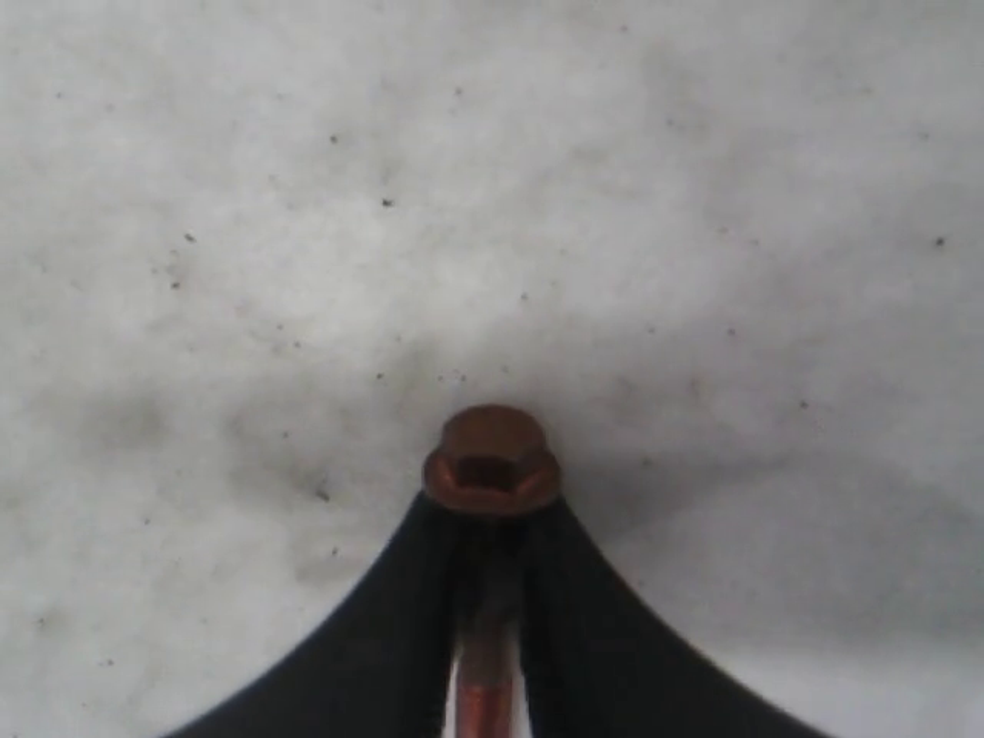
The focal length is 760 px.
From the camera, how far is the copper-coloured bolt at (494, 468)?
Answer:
About 0.105 metres.
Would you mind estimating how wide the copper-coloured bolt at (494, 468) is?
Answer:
About 0.019 metres.
